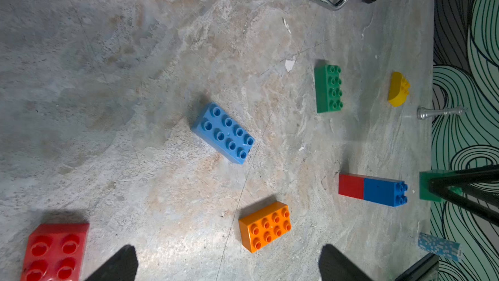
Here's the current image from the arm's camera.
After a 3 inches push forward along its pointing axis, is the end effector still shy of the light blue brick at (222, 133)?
Yes.
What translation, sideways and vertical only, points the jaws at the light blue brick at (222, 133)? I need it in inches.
0.2 left; 0.4 up
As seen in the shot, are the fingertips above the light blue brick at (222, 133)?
No.
